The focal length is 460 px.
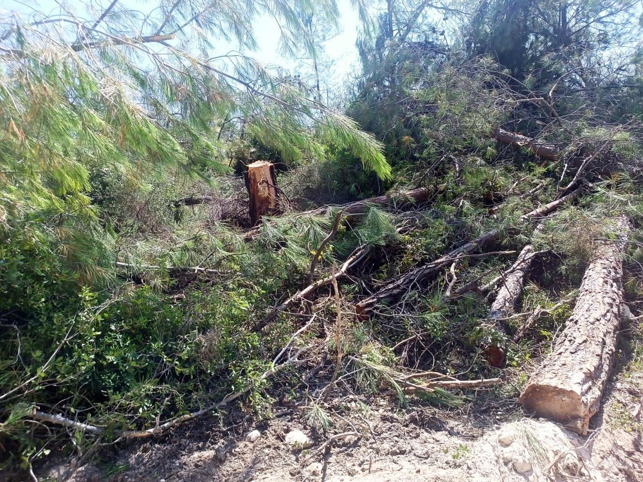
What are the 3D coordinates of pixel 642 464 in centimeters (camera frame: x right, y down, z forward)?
(172, 120, 247)

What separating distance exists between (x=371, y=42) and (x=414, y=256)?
13.2ft

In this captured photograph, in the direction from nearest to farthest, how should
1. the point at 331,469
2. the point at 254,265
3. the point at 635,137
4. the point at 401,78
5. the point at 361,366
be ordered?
the point at 331,469, the point at 361,366, the point at 254,265, the point at 635,137, the point at 401,78

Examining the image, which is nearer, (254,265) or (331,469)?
(331,469)

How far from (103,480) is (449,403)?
2011 millimetres

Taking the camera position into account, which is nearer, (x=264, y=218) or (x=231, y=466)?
(x=231, y=466)

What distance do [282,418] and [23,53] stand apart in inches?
104

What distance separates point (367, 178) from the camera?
5.84 metres

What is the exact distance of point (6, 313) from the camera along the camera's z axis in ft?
9.12

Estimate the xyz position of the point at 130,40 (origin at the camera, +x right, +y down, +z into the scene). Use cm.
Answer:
(-141, -148, 339)

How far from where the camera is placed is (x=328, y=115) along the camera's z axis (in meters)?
3.66

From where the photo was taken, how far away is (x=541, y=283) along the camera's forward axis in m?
4.14

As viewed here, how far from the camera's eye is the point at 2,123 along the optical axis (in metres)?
2.51

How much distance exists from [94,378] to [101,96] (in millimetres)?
1735

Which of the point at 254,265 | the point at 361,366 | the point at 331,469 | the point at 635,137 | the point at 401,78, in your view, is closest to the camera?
the point at 331,469

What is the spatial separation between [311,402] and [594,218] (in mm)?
3050

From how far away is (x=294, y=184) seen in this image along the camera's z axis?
617cm

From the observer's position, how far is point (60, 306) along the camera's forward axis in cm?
288

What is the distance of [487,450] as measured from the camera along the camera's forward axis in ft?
7.95

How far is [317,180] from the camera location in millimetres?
6098

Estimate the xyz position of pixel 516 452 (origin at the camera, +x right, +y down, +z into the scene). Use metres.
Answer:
(0.99, 1.08, 2.34)

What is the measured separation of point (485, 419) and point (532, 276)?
1878 millimetres

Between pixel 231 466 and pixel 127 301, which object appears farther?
pixel 127 301
